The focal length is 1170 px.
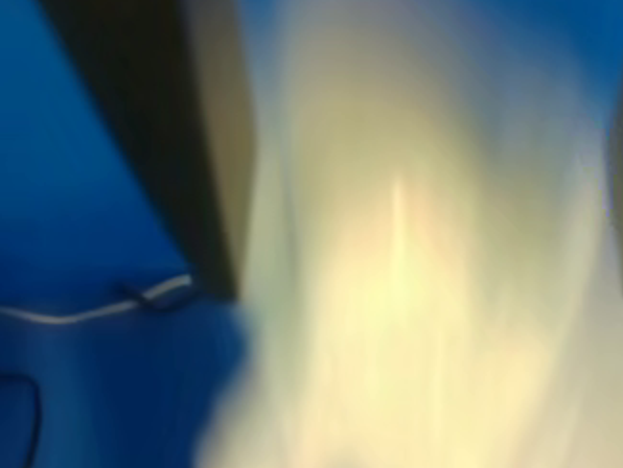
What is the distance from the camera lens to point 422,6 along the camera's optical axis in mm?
176

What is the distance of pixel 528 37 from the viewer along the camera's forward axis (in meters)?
0.187

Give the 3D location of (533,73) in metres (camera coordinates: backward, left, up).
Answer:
(-0.197, -0.037, 0.027)

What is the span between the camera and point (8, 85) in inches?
7.08

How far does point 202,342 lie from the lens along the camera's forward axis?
246 mm

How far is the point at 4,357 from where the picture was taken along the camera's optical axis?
0.803ft

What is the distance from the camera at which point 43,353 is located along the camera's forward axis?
24.5 cm

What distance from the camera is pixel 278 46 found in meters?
0.180

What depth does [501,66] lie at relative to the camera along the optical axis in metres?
0.193

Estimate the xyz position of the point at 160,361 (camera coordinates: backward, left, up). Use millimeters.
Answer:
(-244, 31, -27)

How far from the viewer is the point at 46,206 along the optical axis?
0.216 meters

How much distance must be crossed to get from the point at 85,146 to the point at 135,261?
0.157 ft

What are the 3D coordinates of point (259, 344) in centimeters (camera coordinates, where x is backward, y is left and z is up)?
(-24.4, 1.1, -2.3)
